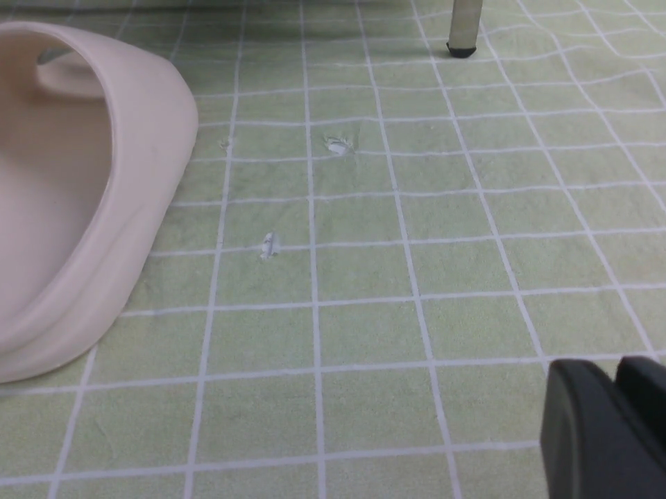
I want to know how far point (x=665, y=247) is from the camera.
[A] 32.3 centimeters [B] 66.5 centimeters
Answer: [A]
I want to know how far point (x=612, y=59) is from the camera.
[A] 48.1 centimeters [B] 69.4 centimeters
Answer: [A]
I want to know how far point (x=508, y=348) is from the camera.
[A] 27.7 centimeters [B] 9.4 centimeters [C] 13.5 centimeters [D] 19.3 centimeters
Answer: [A]
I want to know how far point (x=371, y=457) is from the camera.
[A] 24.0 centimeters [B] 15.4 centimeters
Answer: [A]
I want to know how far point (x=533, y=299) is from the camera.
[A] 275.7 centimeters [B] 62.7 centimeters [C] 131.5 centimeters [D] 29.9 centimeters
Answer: [D]
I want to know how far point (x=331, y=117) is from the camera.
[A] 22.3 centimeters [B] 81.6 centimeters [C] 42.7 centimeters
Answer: [C]
